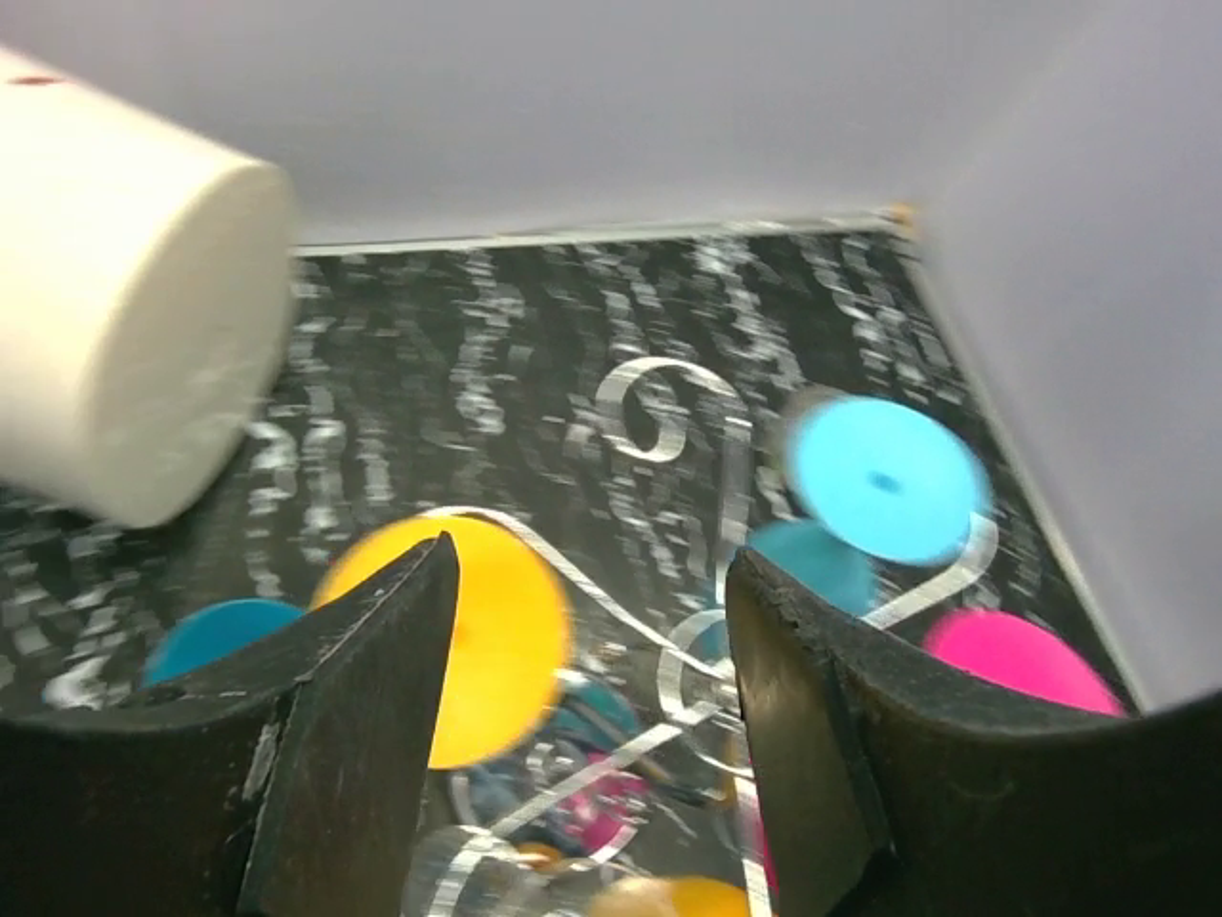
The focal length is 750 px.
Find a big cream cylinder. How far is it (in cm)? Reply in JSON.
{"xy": [146, 237], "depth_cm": 35.5}
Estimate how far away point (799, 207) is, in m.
0.85
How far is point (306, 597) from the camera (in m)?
0.54
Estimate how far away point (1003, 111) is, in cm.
78.5
